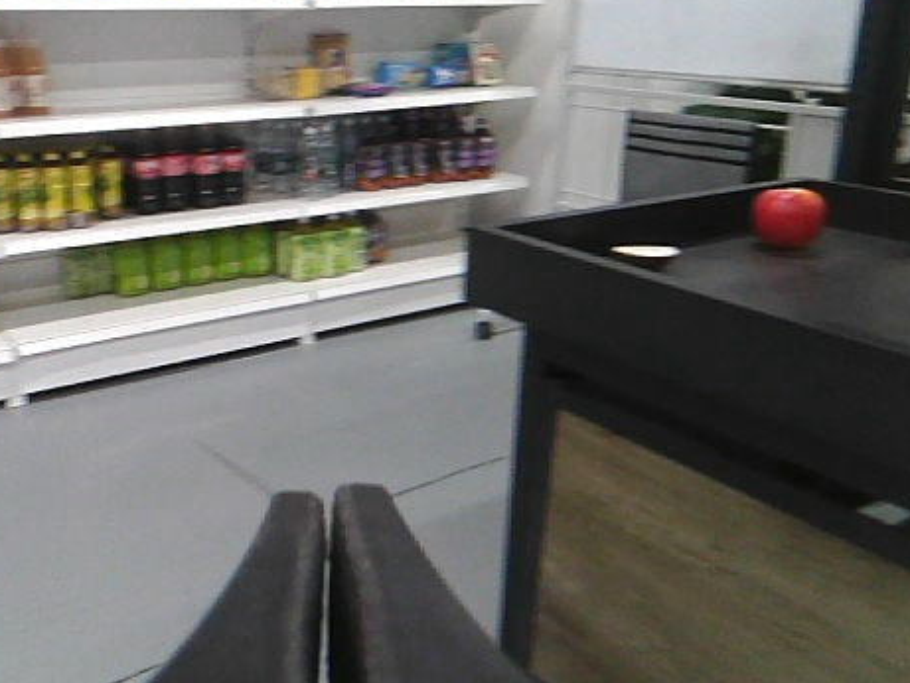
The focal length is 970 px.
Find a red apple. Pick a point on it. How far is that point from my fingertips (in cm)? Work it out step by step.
Where the fingertips would meet: pixel (330, 553), depth ≈ 12.0 cm
Red apple: pixel (788, 214), depth ≈ 138.4 cm
Forward = object depth - fingertip depth = 138.4 - 12.0 = 126.4 cm
Right of the fingertips ≈ 64.8 cm
Down from the fingertips ≈ -16.5 cm
Total distance = √(forward² + right² + down²) = √(126.4² + 64.8² + (-16.5)²) = 143.0 cm
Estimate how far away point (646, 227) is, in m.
1.39
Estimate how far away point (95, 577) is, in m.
1.83
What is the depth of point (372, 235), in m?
3.28
